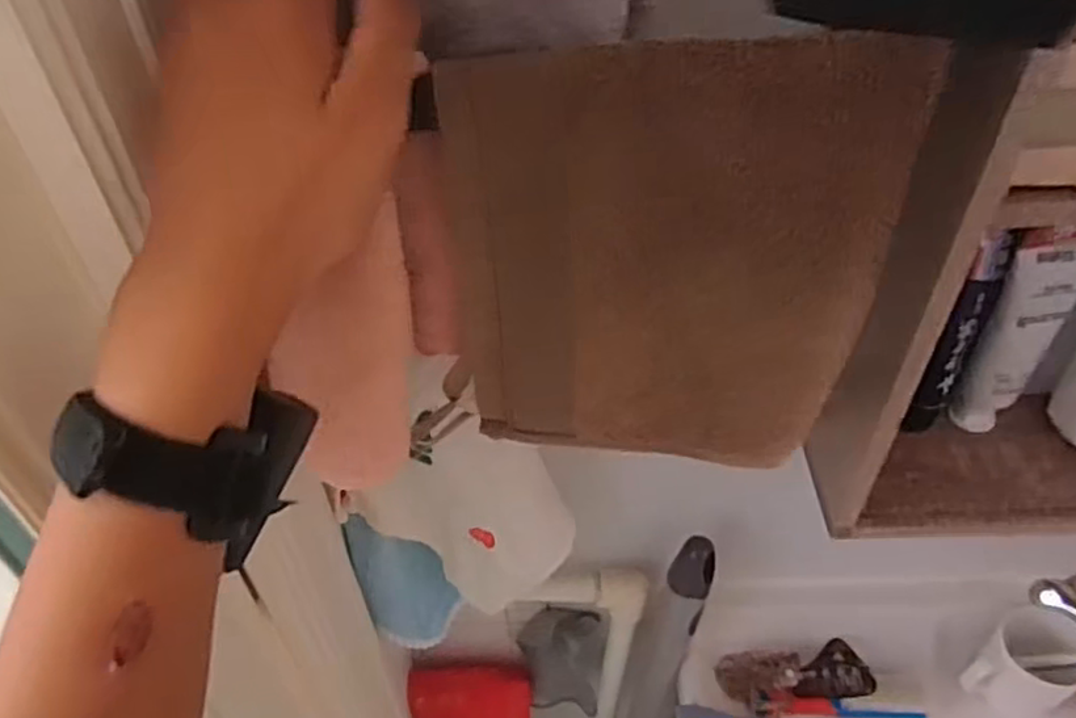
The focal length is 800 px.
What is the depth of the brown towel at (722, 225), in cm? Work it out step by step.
Edge pixels: (432, 76), (943, 76)
Actual span ≈ 20.4 cm
Apparent span = 943 − 432 = 511 px
Distance from the camera = focal length × actual span / apparent span = 800 × 20.4 / 511 = 31.9 cm
